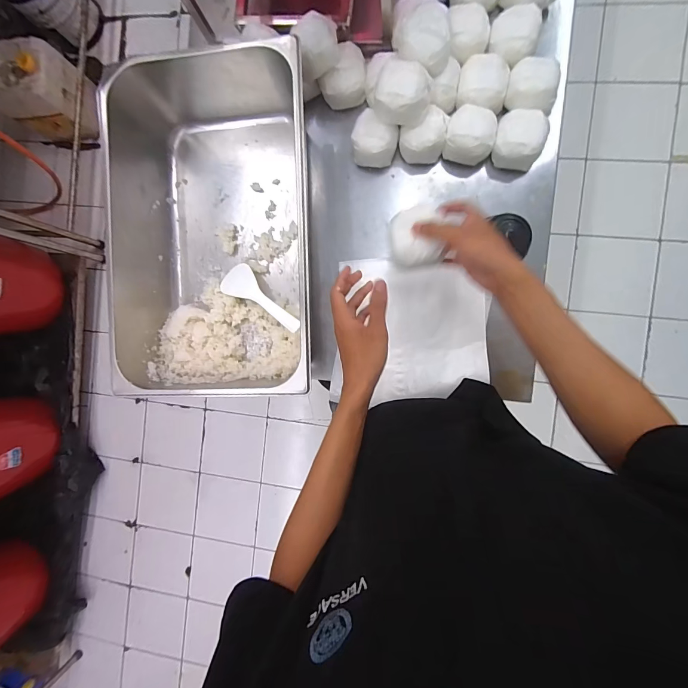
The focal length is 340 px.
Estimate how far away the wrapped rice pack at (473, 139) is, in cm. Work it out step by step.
Edges: (477, 105), (464, 165)
Actual size ≈ 10.3 cm
Size in pixels = √((477 − 464)² + (165 − 105)²) = 61 px
Depth = focal length × actual size / size in pixels = 340 × 10.3 / 61 = 57.4 cm
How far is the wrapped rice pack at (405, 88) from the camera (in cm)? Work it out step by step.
Edges: (401, 59), (401, 126)
Actual size ≈ 10.7 cm
Size in pixels = 126 − 59 = 67 px
Depth = focal length × actual size / size in pixels = 340 × 10.7 / 67 = 54.3 cm
